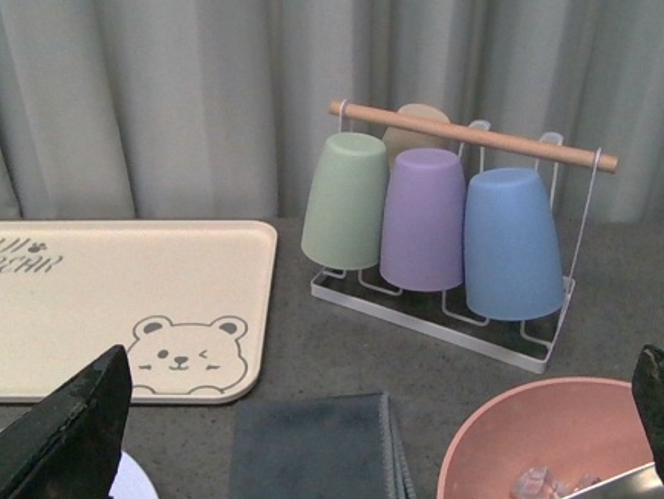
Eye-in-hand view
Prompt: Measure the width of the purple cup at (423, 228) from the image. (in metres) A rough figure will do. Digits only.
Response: 0.06

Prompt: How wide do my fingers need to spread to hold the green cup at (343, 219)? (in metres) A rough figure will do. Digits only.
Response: 0.07

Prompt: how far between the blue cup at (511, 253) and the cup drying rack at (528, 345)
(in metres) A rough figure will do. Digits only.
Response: 0.11

